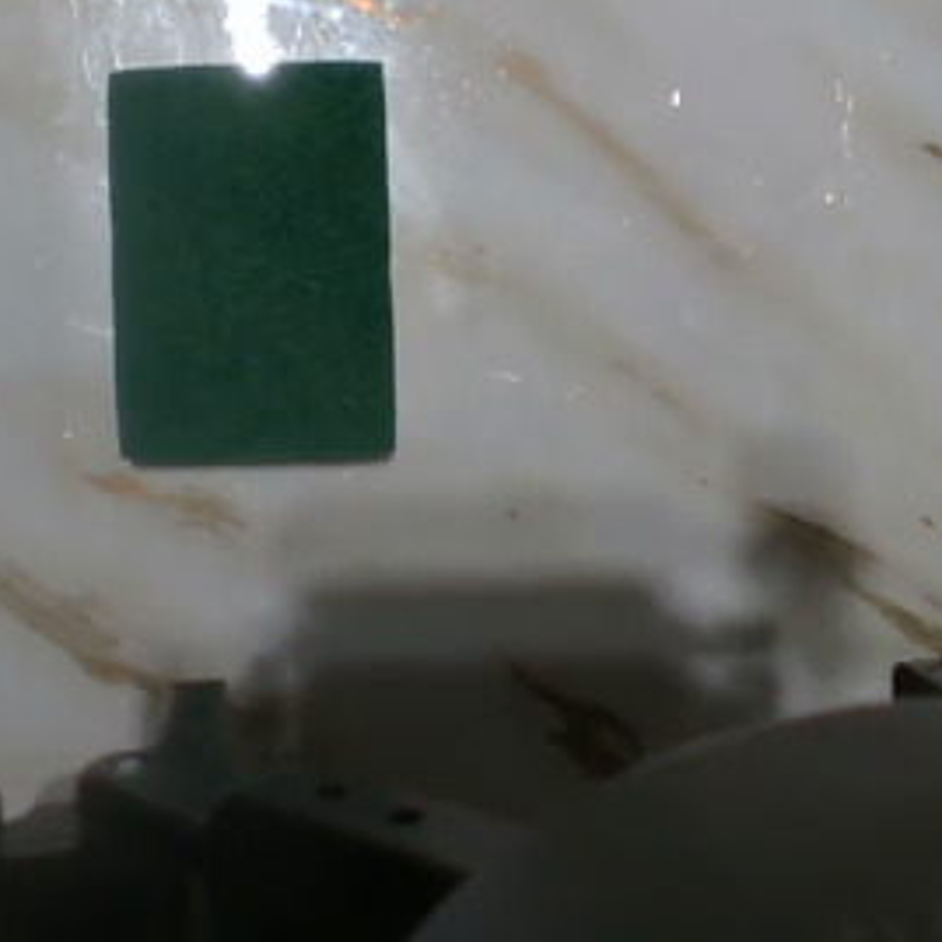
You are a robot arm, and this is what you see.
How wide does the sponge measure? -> I'd estimate 6.9 centimeters.
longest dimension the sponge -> Probably 9.8 centimeters.
